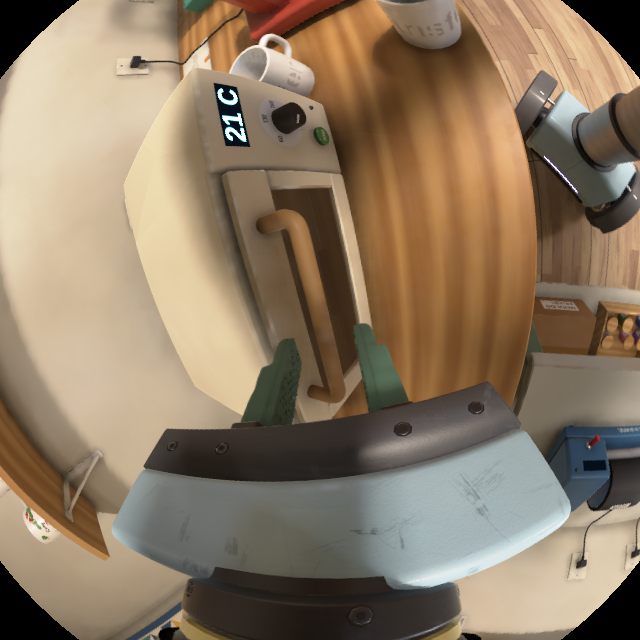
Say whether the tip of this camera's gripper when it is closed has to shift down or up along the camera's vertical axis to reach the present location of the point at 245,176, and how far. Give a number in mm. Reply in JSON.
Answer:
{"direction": "up", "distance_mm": 124}

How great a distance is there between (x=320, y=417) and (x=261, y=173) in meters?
0.24

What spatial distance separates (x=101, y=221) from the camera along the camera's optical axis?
30.6 centimetres

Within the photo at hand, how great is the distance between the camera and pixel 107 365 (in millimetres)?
341

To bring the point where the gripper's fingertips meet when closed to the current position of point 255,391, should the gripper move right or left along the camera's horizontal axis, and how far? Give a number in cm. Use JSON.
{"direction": "left", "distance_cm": 3.4}

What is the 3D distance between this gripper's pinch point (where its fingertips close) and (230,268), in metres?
0.09

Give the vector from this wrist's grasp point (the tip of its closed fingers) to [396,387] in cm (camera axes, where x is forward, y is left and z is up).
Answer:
(-6.6, -2.5, -1.0)

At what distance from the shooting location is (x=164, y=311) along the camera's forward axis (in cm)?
32.1

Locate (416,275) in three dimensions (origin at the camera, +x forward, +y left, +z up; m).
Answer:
(0.301, -0.129, 0.059)

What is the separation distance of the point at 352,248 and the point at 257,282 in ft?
0.50

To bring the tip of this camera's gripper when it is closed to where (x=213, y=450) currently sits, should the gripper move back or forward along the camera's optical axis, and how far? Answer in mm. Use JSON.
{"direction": "back", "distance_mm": 93}

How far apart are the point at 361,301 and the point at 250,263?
17.6 centimetres

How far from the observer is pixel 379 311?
1.177ft

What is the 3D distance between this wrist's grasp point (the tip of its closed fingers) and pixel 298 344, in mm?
68

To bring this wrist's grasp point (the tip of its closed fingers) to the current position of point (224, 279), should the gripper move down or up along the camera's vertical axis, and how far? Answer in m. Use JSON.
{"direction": "up", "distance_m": 0.048}

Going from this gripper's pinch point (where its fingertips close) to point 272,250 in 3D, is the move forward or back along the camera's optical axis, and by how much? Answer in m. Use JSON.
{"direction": "forward", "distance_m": 0.032}

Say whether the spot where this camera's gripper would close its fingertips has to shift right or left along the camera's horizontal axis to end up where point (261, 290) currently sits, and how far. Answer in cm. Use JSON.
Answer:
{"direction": "left", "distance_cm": 4.8}

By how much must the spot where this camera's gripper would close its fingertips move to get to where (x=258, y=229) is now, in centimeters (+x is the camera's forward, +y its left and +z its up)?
(1.7, 5.0, 8.4)

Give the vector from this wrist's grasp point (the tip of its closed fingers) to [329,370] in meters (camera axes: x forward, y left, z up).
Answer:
(0.041, -0.004, -0.025)

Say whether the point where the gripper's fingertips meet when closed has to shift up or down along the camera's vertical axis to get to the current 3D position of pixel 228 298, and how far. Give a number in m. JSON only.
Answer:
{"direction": "up", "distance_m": 0.034}
